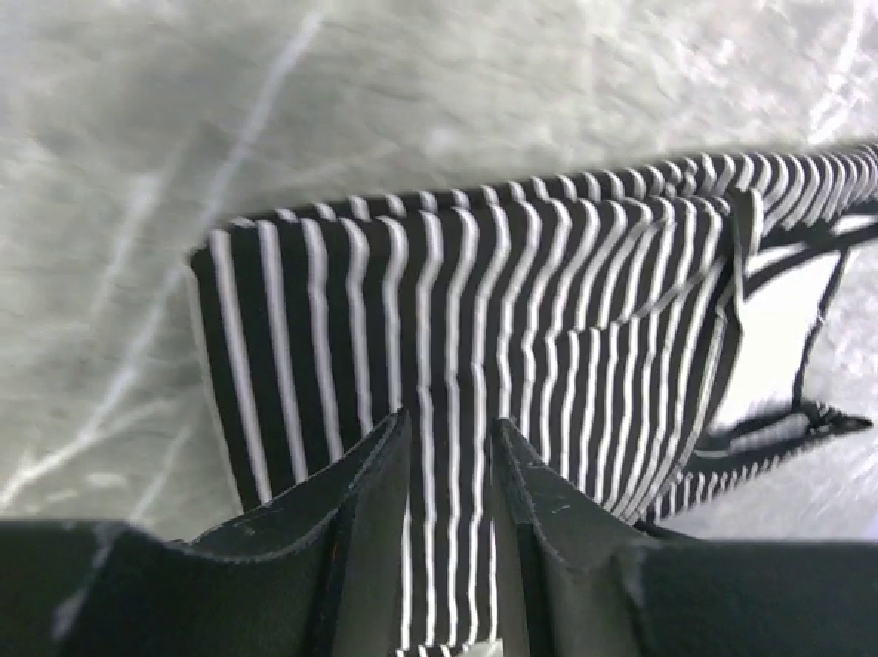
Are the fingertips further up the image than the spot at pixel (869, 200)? no
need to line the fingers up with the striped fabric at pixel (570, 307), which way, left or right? right
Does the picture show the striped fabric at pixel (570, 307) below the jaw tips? no
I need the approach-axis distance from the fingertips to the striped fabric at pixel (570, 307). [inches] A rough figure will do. 2
